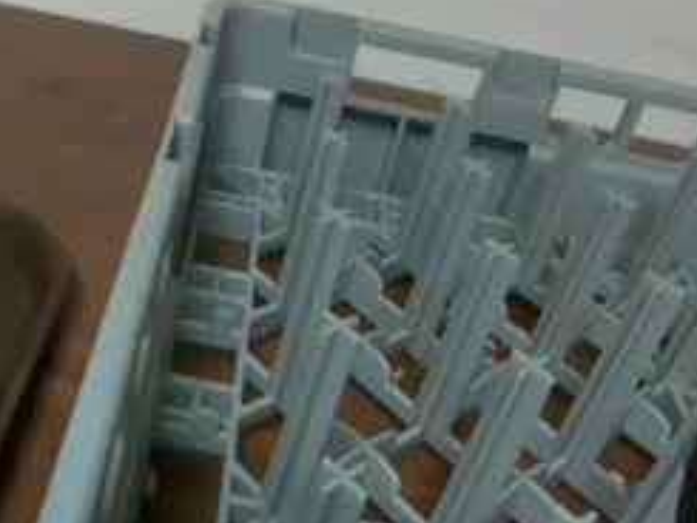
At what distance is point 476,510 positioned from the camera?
283mm

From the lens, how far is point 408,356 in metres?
0.383

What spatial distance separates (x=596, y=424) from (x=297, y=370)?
105 millimetres

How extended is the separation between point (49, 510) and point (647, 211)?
36.4 cm

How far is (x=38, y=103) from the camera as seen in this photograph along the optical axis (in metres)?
0.489

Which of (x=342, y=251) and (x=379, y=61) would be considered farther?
(x=379, y=61)

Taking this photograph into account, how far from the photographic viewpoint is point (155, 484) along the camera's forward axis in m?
0.295

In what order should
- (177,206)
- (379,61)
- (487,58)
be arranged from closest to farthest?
(177,206), (487,58), (379,61)

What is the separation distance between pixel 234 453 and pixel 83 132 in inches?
9.43

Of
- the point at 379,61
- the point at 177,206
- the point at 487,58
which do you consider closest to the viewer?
the point at 177,206

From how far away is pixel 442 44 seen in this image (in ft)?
1.351

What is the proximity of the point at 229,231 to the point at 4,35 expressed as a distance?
0.244 meters

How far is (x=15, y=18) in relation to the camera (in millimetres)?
571

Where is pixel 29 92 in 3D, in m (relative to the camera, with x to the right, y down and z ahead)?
(-0.180, -0.095, 0.496)

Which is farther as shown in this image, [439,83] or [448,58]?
[439,83]

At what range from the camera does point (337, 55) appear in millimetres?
409

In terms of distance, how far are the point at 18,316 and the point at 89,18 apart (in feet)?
1.046

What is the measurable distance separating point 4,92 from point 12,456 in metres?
0.266

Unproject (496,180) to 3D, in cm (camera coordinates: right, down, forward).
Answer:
(6.6, -3.8, 43.7)

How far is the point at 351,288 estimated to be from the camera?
0.403 meters

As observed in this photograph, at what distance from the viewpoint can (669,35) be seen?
0.611m

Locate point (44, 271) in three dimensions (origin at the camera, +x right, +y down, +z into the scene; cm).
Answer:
(-12.5, 0.4, 36.7)

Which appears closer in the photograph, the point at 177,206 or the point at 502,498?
the point at 177,206
